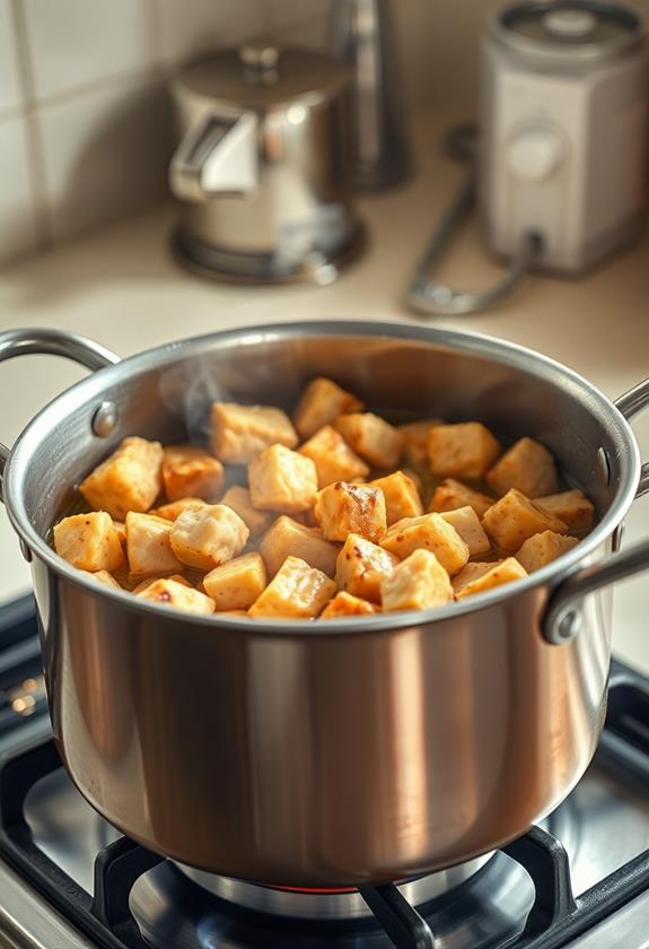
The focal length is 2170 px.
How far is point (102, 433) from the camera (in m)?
1.005
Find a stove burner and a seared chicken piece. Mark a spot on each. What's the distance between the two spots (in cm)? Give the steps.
Stove burner: pixel (326, 898), depth ≈ 94.8 cm
Seared chicken piece: pixel (248, 431), depth ≈ 103.1 cm
Offset in the image plane ≈ 20.9 cm
Depth offset = 103.1 − 94.8 = 8.3 cm
Total distance = √(offset in the image plane² + depth offset²) = √(20.9² + 8.3²) = 22.5 cm
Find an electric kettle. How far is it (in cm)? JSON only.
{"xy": [264, 165], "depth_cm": 140.4}
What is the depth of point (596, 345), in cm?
134.4
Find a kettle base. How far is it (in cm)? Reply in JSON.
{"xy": [266, 263], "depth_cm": 144.8}
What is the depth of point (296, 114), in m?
1.393
